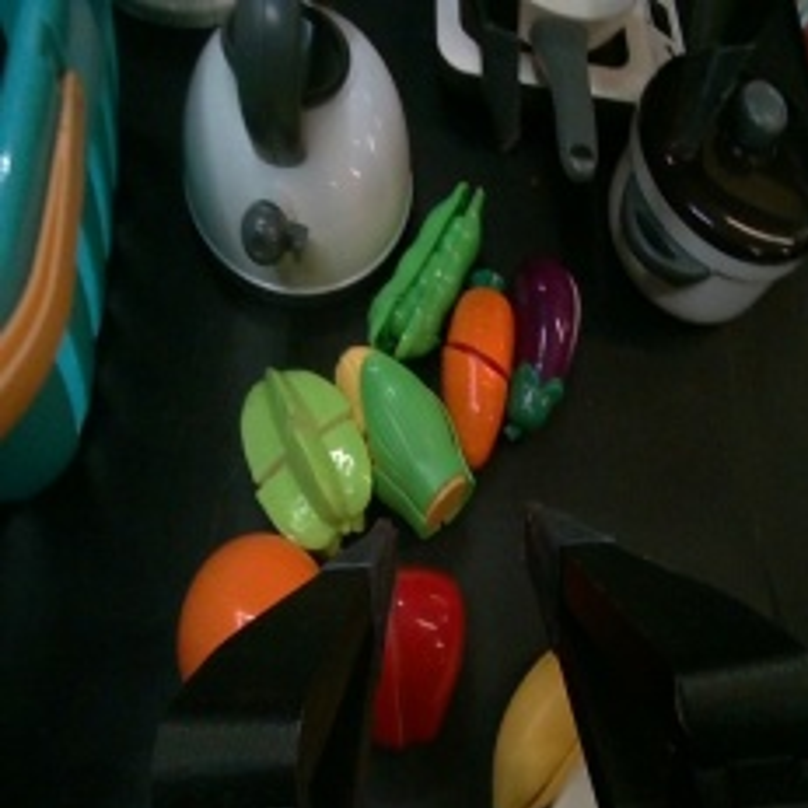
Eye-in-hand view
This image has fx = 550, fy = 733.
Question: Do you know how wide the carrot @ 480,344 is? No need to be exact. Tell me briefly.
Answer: The width of the carrot @ 480,344 is 3 cm.

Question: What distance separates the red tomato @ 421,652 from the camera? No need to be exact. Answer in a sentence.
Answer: The range from the camera to the red tomato @ 421,652 is 21 cm.

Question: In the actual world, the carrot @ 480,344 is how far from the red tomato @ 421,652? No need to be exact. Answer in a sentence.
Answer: Measured in 3D, the distance from the carrot @ 480,344 to the red tomato @ 421,652 is 11 cm.

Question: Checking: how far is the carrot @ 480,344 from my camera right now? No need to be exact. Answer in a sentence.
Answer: The estimated depth of the carrot @ 480,344 from the camera is 26 cm.

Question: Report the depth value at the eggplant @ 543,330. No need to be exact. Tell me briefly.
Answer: The eggplant @ 543,330 lies at roughly 28 cm from the camera.

